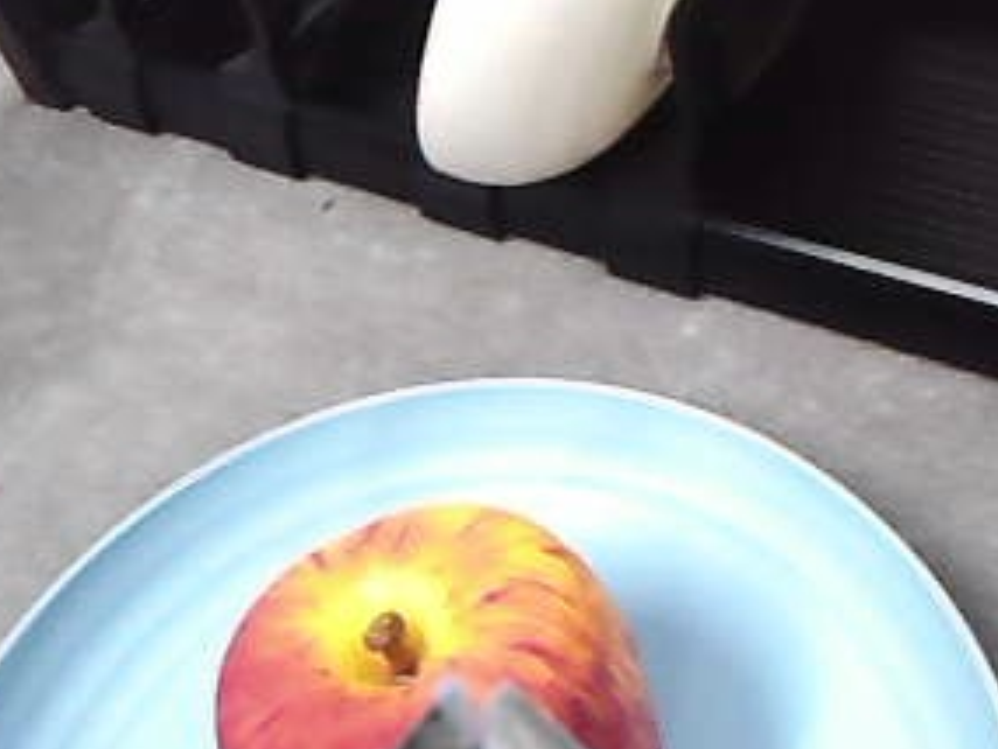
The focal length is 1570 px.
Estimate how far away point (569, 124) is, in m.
0.300
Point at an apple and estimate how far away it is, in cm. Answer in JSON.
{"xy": [432, 596], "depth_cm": 24.7}
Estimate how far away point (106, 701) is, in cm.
31.9
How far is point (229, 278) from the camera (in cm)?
39.9
